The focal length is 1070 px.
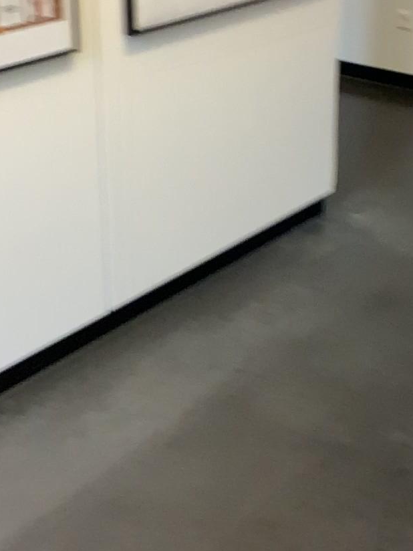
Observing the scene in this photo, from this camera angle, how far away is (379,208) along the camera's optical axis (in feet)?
12.7

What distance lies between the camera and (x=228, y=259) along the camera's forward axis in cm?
344

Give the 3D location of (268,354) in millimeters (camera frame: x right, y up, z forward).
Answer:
(173, -215, 2975)

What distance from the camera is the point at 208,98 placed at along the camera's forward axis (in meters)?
3.05

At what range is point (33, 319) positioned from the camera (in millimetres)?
2758

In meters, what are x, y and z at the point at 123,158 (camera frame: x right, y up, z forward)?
(-0.22, 0.31, 2.85)

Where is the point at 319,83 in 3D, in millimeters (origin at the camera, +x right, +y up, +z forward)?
(373, 636, 3494)

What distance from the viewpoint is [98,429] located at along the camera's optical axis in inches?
105

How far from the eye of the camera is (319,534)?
2.31 m

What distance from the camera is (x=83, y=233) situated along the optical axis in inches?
111

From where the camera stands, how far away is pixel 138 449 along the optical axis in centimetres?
259

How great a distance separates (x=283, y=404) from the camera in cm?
276
